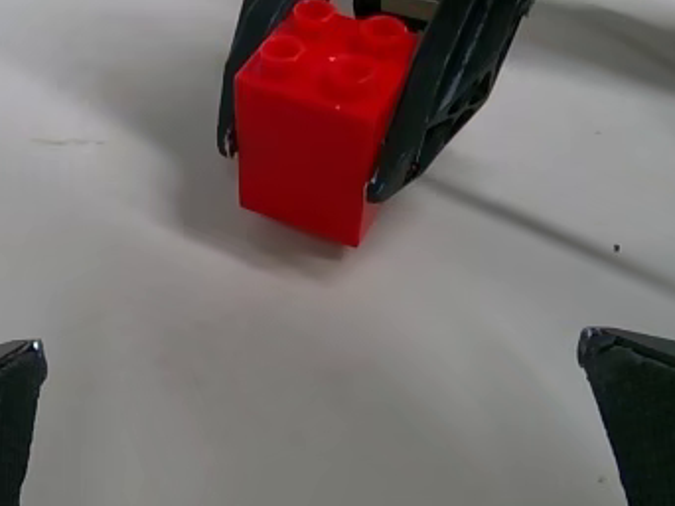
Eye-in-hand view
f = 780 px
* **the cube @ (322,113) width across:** 3.2 centimeters
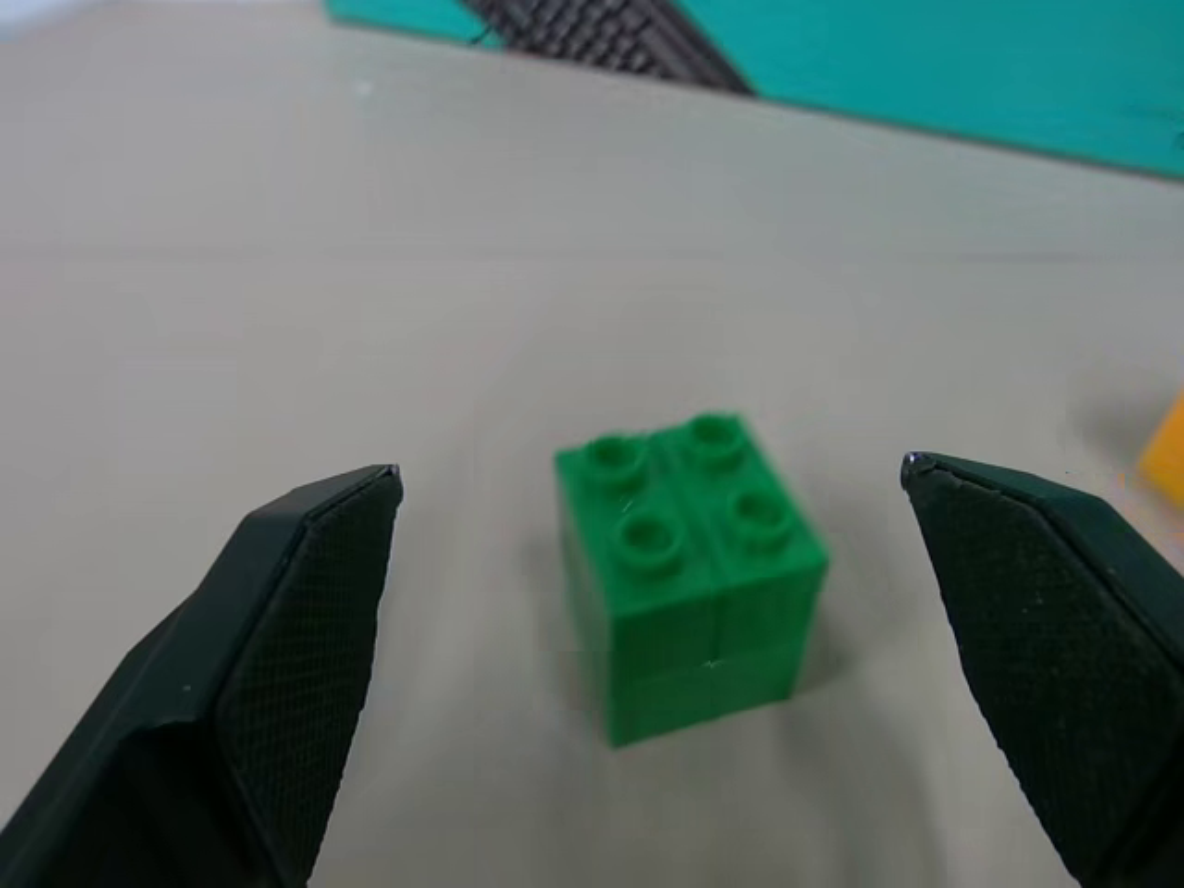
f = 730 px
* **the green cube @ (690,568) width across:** 3.2 centimeters
